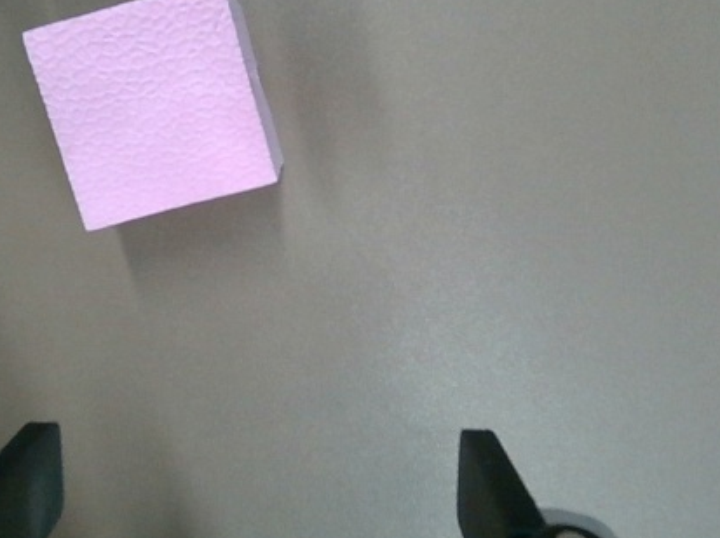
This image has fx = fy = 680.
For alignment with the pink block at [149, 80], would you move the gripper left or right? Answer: left
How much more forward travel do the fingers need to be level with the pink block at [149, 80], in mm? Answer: roughly 35 mm
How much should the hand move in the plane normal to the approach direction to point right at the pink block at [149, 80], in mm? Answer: 33 mm left, 96 mm up
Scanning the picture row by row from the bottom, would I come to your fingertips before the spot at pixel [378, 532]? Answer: no
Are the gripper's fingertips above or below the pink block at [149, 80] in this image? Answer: below
